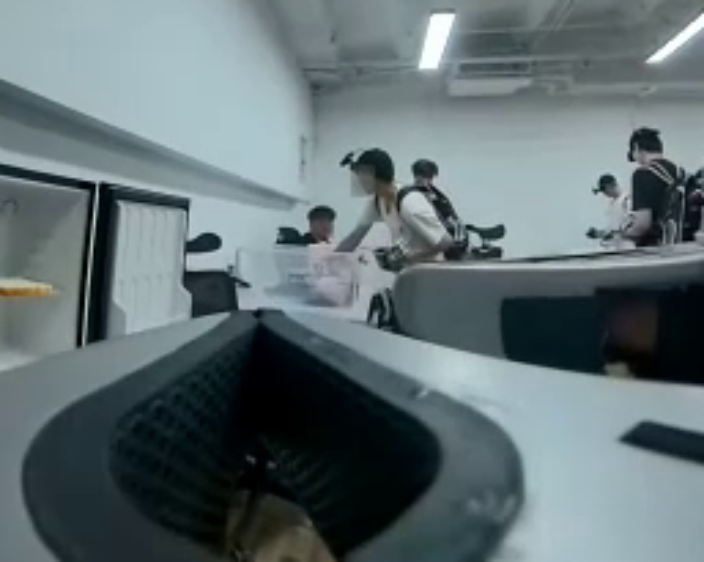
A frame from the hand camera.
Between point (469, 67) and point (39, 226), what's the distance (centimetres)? 467.2 centimetres or so.
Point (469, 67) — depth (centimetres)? About 431.2 centimetres.
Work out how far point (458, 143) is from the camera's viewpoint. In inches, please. Somewhere near 186.8 inches.
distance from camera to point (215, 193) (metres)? 2.426 metres.
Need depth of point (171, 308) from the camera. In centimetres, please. The camera is 116.6 centimetres from point (171, 308).
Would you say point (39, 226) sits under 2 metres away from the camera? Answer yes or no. Yes.
